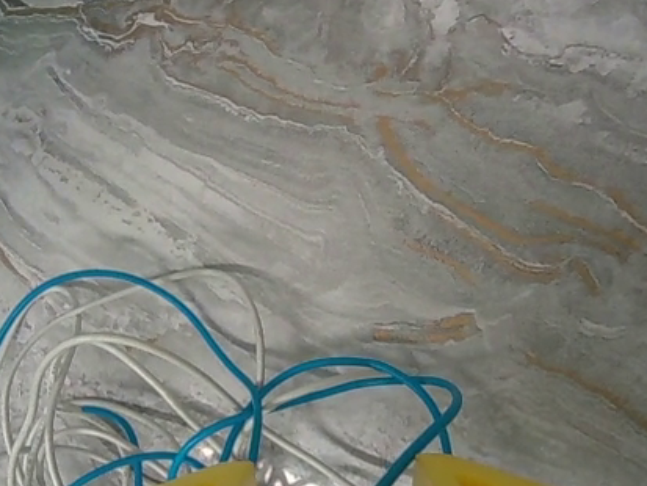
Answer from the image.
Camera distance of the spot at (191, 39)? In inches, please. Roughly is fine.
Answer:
Roughly 7 in.
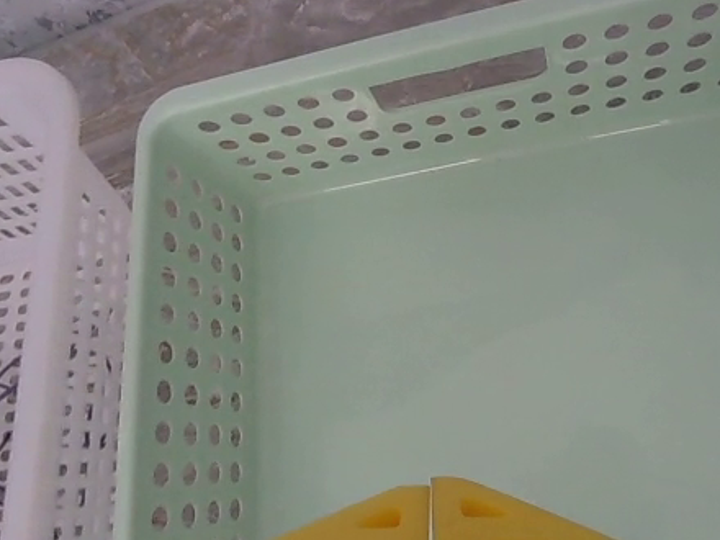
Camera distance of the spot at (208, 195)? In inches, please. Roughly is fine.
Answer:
Roughly 11 in.
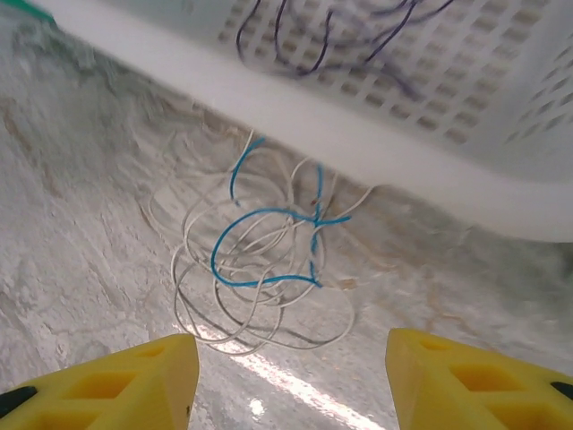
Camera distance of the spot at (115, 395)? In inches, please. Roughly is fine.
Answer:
Roughly 3 in.
